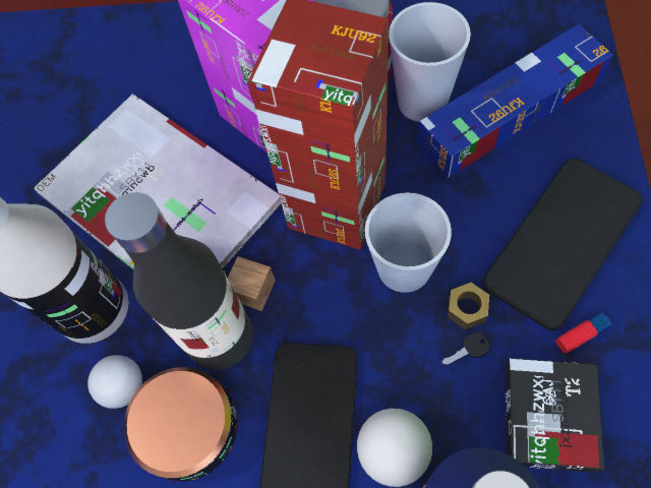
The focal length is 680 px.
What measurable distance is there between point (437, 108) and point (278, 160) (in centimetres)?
20.6

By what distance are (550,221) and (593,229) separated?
3.7 centimetres

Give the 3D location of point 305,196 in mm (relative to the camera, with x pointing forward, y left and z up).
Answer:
(554, 16, 38)

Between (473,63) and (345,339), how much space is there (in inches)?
12.43

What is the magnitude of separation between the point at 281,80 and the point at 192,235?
0.23 meters

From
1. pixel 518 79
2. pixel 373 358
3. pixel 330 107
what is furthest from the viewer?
pixel 518 79

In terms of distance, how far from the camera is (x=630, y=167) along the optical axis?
630 mm

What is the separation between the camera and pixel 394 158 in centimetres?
65.1

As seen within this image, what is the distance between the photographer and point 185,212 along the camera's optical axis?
628 millimetres

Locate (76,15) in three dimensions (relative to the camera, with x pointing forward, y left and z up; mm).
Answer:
(755, 276, 253)

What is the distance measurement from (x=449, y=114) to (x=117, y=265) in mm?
334

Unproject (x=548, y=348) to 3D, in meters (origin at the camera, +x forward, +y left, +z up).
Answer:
(0.565, -0.185, -0.087)

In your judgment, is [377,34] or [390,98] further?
[390,98]

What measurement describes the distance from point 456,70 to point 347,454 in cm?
33.9

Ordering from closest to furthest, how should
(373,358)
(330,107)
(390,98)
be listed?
(330,107)
(373,358)
(390,98)

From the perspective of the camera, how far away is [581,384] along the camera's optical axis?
0.53 meters

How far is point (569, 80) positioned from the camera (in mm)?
627

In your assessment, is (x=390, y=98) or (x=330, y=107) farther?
(x=390, y=98)

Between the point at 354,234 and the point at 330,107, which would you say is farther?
the point at 354,234

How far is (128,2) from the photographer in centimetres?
162.6

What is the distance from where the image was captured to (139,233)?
37.5 cm

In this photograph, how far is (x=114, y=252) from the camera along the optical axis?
61.8 centimetres

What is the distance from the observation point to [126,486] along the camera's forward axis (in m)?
0.54
